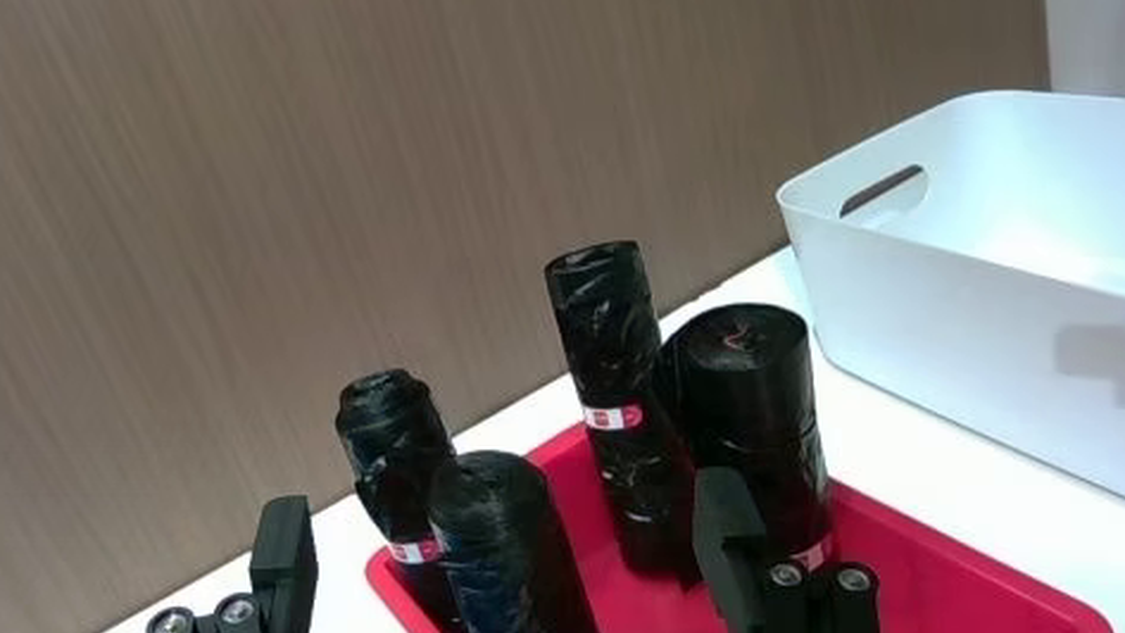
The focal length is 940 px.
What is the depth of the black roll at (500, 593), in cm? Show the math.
Real size: about 3.9 cm
Edge pixels: (460, 607), (573, 569)
Size in pixels = sqrt((573 - 460)^2 + (607 - 569)^2) = 119 px
Distance from the camera = focal length * real size / size in pixels = 940 * 3.9 / 119 = 30.8 cm
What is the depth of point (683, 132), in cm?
68.1
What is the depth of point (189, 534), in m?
0.567
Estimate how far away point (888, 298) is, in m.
0.503
